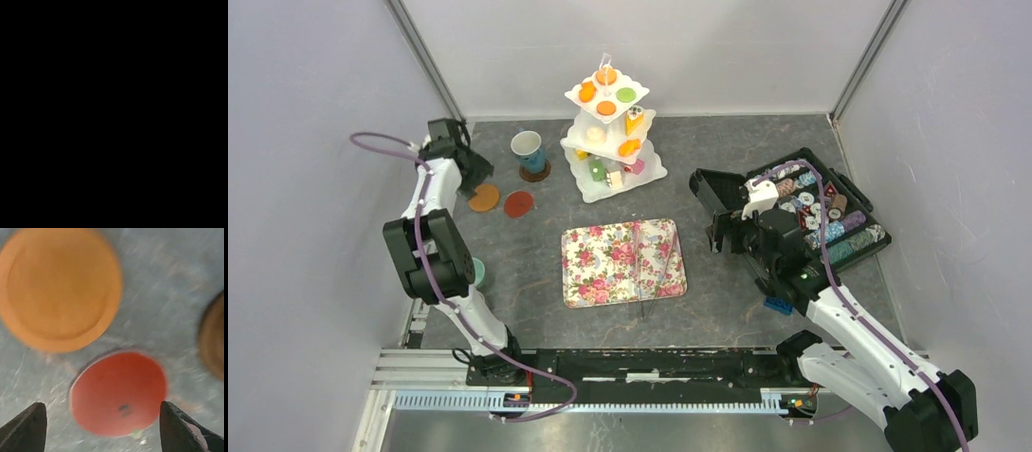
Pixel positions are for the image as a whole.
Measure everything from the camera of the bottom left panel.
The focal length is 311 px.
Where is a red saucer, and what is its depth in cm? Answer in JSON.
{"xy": [118, 393], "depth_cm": 26.0}
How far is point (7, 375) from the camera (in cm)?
22.9
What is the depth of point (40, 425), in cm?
13.9
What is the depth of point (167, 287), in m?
0.242
